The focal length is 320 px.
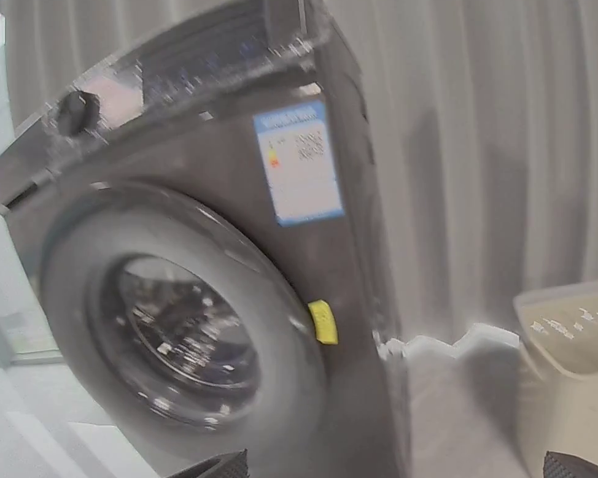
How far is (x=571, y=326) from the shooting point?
46.9 cm

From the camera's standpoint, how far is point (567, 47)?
58.5 cm

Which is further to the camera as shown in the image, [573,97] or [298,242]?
[573,97]

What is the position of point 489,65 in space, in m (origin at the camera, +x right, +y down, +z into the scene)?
(0.452, -0.469, 0.681)

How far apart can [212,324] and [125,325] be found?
0.175m

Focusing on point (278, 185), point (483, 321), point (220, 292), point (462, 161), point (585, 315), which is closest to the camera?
point (278, 185)

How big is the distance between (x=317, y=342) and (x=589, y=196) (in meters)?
0.856

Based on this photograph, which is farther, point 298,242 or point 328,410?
point 328,410

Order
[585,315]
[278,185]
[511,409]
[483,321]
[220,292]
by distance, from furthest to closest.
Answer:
[483,321], [511,409], [585,315], [220,292], [278,185]

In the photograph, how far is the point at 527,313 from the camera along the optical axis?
1.589ft

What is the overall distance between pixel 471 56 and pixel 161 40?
0.737m

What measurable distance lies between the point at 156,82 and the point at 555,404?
640 millimetres

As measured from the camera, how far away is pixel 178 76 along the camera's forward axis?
1.011 feet

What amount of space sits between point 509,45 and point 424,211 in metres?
0.496

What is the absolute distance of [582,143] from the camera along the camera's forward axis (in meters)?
0.635

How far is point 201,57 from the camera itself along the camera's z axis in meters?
0.297

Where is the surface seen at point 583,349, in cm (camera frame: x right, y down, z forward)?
(59.9, 22.1, 47.0)

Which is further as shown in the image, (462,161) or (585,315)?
(462,161)

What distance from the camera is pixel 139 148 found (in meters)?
0.349

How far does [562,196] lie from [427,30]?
57.0 centimetres

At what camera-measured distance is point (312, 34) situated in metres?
0.265

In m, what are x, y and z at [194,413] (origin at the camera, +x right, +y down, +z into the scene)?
(-0.194, 0.287, 0.500)

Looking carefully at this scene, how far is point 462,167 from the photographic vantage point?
30.01 inches
